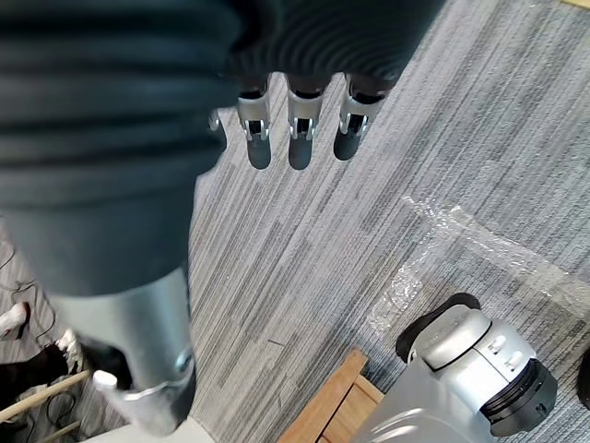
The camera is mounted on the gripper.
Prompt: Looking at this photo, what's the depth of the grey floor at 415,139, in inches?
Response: 23.0in

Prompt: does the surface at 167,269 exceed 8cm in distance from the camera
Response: Nope

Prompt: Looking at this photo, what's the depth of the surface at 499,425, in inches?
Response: 9.6in

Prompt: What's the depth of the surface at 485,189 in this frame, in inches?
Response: 21.0in

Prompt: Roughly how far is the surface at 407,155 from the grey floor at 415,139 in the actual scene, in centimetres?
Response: 3.4cm

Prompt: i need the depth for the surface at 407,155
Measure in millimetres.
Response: 591mm

